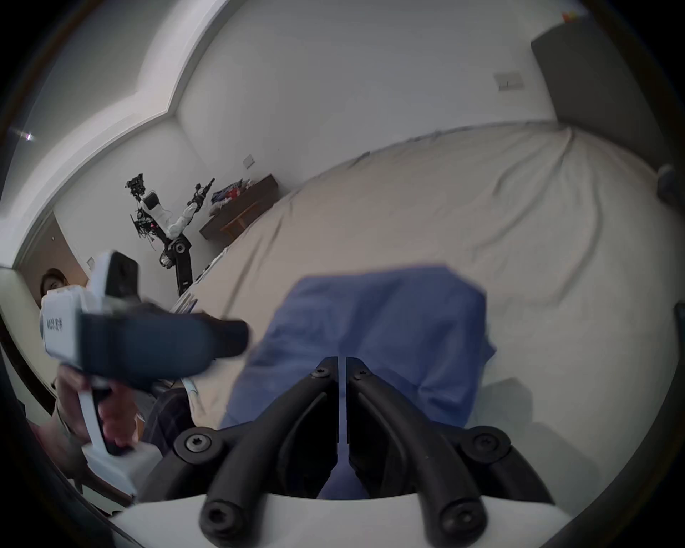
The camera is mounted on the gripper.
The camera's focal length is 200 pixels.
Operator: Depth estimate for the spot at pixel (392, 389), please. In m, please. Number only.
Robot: 0.072
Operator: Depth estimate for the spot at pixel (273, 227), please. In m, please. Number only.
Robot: 0.796
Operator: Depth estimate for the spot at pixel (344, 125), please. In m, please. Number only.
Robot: 1.132
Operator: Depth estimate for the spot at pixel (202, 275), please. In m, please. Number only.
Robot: 0.915
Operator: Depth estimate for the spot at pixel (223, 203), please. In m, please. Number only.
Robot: 1.481
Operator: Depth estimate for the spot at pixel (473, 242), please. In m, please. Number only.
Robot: 0.222
